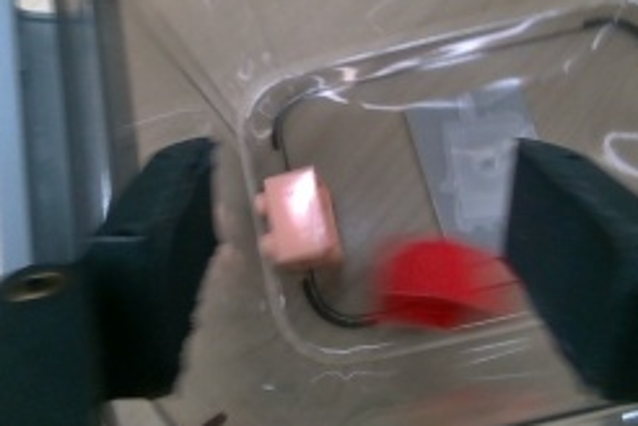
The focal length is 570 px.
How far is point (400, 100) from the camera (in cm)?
24.8
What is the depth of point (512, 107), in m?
0.24
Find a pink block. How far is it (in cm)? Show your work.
Pixel: (299, 219)
Opposite edges: (289, 171), (303, 267)
Size in the image = sqrt((303 - 289)**2 + (267 - 171)**2) = 97 px
True size ~ 3.5 cm
Depth = focal length * true size / size in the image = 570 * 3.5 / 97 = 20.6 cm
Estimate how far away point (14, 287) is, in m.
0.07
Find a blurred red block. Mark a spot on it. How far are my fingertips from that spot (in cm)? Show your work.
Where the fingertips would meet: pixel (361, 190), depth ~ 11.4 cm
Blurred red block: pixel (431, 279), depth ~ 21.7 cm
Forward = object depth - fingertip depth = 21.7 - 11.4 = 10.3 cm
Right of the fingertips ~ 3.6 cm
Down from the fingertips ~ 4.1 cm
Total distance = sqrt(forward**2 + right**2 + down**2) = sqrt(10.3**2 + 3.6**2 + 4.1**2) = 11.7 cm
